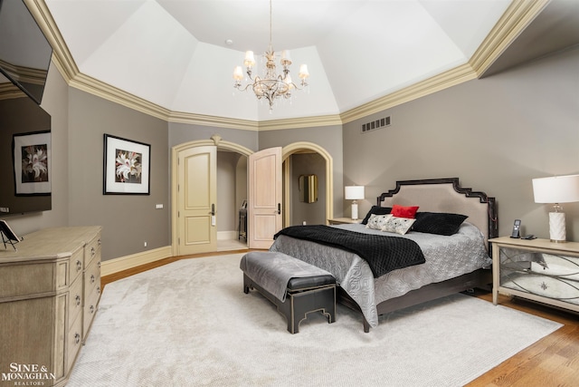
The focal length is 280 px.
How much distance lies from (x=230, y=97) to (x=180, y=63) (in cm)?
119

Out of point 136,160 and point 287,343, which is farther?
point 136,160

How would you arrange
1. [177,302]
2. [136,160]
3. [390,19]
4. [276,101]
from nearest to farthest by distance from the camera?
1. [177,302]
2. [390,19]
3. [136,160]
4. [276,101]

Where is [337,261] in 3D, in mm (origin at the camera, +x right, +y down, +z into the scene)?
(480, 673, 2828)

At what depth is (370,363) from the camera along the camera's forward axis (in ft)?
6.69

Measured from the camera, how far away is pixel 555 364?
2035 millimetres

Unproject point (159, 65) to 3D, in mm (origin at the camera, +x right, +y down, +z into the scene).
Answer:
(-2239, -2200, 4914)

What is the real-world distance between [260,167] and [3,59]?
15.6 feet

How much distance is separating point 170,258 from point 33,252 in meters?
4.09

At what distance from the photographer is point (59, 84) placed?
358cm

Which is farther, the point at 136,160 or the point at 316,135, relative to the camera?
the point at 316,135

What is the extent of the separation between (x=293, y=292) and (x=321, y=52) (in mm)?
4568

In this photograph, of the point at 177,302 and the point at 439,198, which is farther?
the point at 439,198

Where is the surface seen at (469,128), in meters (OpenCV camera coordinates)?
(2.49, -0.90, 3.93)

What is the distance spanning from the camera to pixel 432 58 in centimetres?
413

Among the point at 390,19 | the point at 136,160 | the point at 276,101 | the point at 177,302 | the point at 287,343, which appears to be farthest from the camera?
the point at 276,101

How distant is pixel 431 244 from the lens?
10.0 feet

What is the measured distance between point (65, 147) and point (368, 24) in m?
4.68

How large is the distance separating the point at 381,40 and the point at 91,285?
4.87m

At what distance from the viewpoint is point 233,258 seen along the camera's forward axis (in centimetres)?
548

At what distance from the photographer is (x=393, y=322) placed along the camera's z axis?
106 inches

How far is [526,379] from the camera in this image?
1.88m

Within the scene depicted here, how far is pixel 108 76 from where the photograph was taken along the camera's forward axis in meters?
4.34
